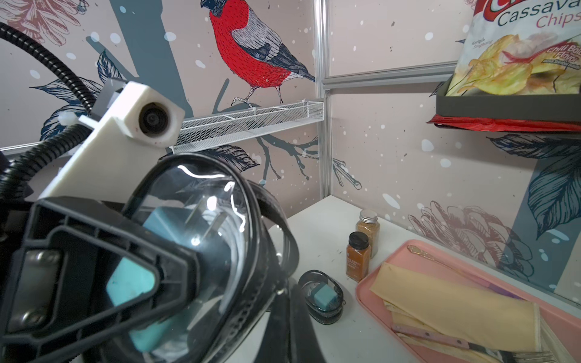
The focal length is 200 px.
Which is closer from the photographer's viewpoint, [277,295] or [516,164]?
[277,295]

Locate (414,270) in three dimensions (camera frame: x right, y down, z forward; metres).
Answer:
(0.304, 0.205, 0.489)

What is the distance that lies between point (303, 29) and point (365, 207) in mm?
617

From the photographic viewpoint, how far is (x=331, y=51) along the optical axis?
0.691 metres

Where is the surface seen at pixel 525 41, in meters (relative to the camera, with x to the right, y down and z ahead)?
(0.364, -0.197, 0.311)

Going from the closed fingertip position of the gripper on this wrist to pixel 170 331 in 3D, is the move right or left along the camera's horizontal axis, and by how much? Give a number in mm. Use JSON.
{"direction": "left", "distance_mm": 48}

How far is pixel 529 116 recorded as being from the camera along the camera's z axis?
29.2 centimetres

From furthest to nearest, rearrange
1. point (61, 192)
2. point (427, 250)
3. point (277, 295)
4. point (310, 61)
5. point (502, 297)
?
point (310, 61), point (427, 250), point (502, 297), point (61, 192), point (277, 295)

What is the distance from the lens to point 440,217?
58.1 centimetres

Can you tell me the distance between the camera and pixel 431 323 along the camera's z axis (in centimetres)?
37.9

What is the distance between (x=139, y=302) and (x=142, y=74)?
20.88 inches

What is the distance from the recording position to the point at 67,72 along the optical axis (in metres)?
0.155

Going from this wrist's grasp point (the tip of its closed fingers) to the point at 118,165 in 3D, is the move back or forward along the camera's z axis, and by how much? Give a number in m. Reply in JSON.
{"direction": "forward", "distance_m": 0.034}

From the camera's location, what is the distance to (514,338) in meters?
0.345

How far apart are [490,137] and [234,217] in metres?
0.611

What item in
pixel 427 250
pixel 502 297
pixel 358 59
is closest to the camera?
pixel 502 297

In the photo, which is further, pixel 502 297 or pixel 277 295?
pixel 502 297

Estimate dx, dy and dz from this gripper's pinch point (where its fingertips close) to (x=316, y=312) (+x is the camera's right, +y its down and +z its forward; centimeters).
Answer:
(5.6, 19.9, 31.4)

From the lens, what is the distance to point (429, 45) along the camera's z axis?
489 mm

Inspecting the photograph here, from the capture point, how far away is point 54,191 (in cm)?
10.8

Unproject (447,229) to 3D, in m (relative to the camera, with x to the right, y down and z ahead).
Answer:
(0.448, 0.133, 0.575)

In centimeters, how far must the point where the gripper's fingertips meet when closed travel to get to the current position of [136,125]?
12.7

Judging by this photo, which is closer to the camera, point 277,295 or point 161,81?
point 277,295

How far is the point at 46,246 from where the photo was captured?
0.084 m

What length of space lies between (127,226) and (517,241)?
0.714 m

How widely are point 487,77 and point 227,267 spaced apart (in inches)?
19.07

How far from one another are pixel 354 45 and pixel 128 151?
2.257ft
